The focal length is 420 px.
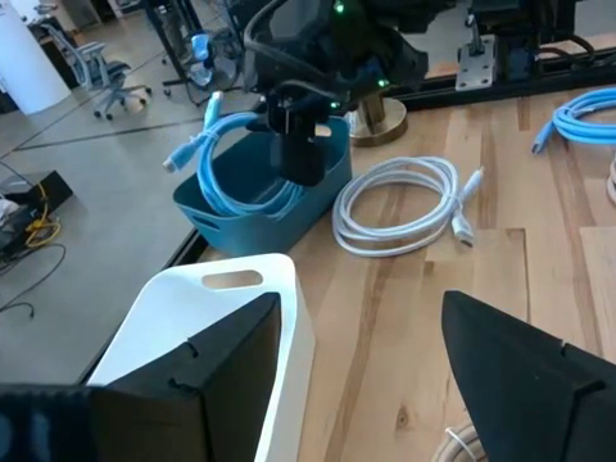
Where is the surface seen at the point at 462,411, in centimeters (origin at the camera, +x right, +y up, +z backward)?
(10.4, -12.1, -27.4)

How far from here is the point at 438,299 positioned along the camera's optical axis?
1.151 feet

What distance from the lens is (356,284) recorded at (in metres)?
0.394

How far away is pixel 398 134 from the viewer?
1.914 ft

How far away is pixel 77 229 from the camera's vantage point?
266.7 centimetres

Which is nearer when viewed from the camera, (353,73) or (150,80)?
(353,73)

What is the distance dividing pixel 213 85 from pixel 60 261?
200.5cm

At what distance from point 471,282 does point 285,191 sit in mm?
221

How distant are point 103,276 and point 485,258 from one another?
217.8cm

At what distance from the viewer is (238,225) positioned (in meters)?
0.425

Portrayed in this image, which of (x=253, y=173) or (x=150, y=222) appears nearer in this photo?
(x=253, y=173)

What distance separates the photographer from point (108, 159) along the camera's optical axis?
3466 millimetres

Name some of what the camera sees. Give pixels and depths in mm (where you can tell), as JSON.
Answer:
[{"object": "dark teal bin", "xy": [241, 230], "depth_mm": 430}, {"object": "light-blue coiled cable", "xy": [241, 170]}]

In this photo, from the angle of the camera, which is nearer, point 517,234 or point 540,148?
point 517,234

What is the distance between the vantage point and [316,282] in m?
0.414

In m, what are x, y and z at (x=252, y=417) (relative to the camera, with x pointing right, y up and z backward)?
(-0.011, -0.037, -0.083)

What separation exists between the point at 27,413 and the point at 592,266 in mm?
385

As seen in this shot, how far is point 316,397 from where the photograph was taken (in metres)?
0.318
